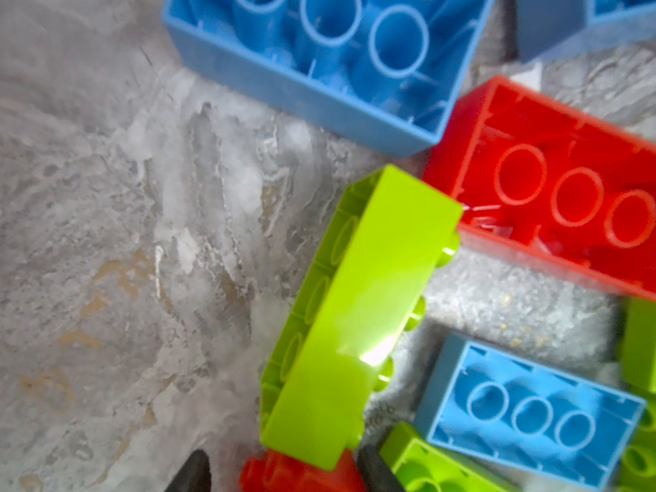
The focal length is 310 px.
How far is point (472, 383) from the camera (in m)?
0.10
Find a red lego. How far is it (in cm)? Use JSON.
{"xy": [586, 204], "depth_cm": 7.9}
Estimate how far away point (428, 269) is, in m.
0.07
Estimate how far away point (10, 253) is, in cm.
9.2
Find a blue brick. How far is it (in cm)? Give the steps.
Position in the image: (504, 409)
Edge pixels: (428, 383), (621, 450)
Apparent size = √((621 - 428)² + (450 - 383)²) = 204 px
Real size ≈ 6.6 cm
Distance from the camera = focal length · real size / apparent size = 310 · 6.6 / 204 = 10.0 cm
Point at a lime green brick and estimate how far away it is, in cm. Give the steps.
Position in the image: (392, 237)
Edge pixels: (283, 453), (420, 181)
Apparent size = √((420 - 283)² + (453 - 181)²) = 305 px
Real size ≈ 6.4 cm
Distance from the camera = focal length · real size / apparent size = 310 · 6.4 / 305 = 6.5 cm
